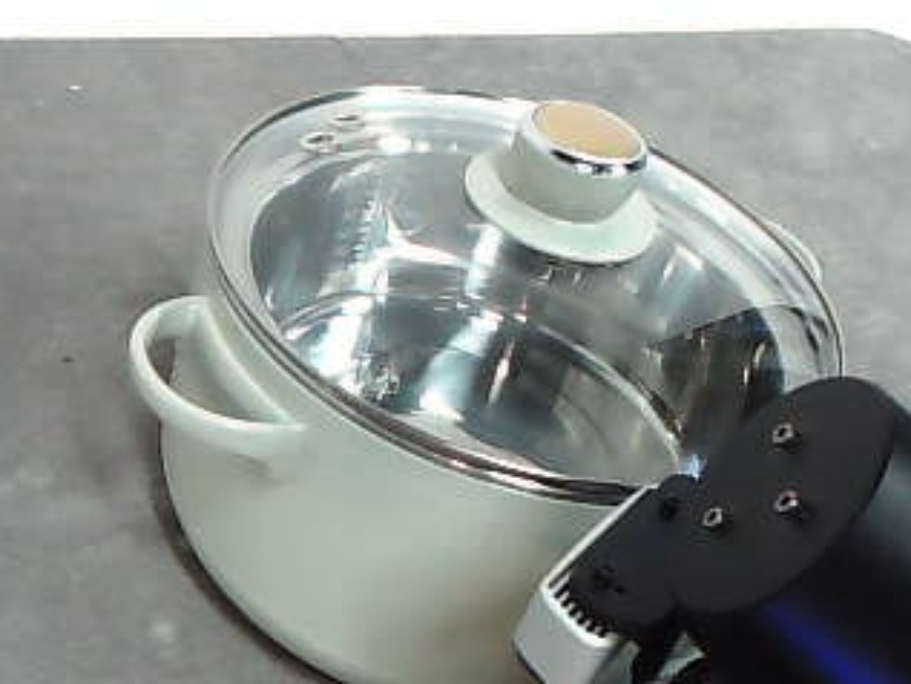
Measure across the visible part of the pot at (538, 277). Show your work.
Physical size ≈ 21.2 cm
Opposite edges: (240, 605), (639, 137)
Size in the image = √((639 − 240)² + (605 − 137)²) = 615 px
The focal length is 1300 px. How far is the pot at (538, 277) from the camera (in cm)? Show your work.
Depth = focal length × physical size / size in the image = 1300 × 21.2 / 615 = 44.8 cm
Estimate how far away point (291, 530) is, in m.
0.428
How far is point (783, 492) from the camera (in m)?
0.293
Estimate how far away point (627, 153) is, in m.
0.434
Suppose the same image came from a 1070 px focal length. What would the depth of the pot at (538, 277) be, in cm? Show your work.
Depth = focal length × physical size / size in the image = 1070 × 21.2 / 615 = 36.9 cm
